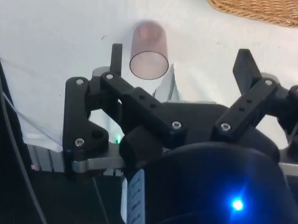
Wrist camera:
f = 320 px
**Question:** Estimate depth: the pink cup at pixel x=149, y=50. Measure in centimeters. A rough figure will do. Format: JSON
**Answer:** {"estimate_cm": 55}

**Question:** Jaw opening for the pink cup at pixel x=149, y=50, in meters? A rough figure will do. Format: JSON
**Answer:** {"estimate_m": 0.06}

